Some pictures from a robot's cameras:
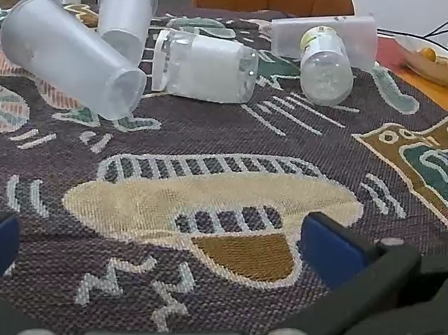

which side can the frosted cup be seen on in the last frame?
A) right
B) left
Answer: B) left
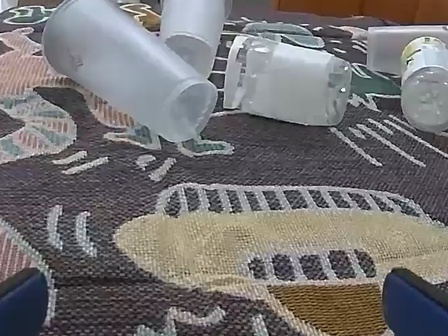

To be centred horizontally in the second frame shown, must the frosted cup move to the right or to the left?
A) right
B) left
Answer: A) right
